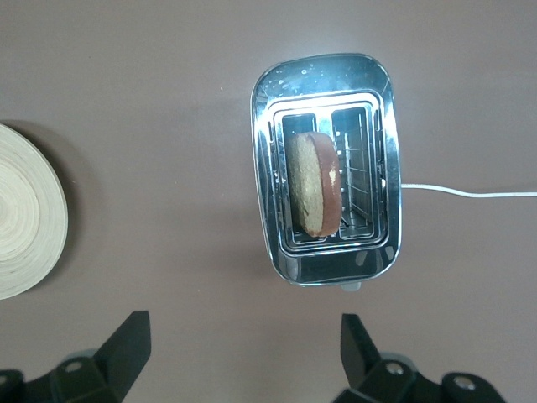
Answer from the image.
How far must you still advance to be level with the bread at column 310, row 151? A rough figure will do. Roughly 0.16 meters
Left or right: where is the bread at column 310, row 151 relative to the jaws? Right
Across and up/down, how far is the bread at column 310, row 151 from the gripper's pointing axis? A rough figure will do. Right: 0.05 meters, then up: 0.09 meters
